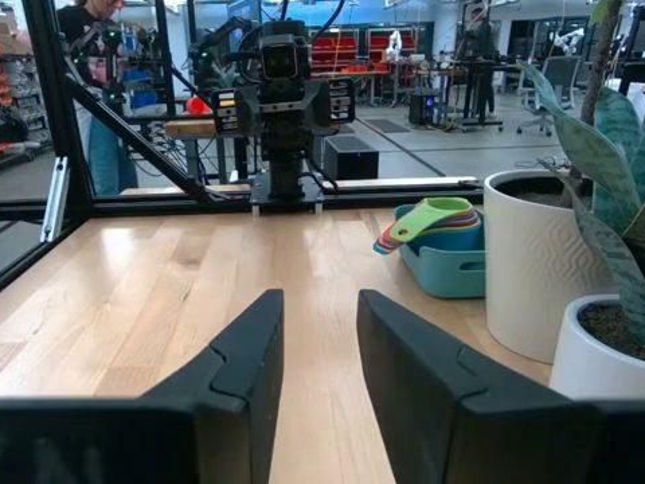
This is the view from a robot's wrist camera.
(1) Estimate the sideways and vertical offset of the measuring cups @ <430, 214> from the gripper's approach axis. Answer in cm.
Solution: Right 15.1 cm, down 8.5 cm
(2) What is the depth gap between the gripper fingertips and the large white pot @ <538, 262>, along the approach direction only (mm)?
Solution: 215 mm
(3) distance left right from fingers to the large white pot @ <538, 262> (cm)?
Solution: Right 18.7 cm
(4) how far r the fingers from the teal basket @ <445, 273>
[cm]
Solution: 37.8 cm
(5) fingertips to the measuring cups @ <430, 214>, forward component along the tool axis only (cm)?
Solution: 36.5 cm
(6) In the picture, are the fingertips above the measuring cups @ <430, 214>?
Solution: No
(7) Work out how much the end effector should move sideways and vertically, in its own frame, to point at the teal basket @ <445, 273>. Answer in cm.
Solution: Right 15.8 cm, down 13.4 cm
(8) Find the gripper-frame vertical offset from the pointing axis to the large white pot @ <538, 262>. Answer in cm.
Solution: Down 7.8 cm
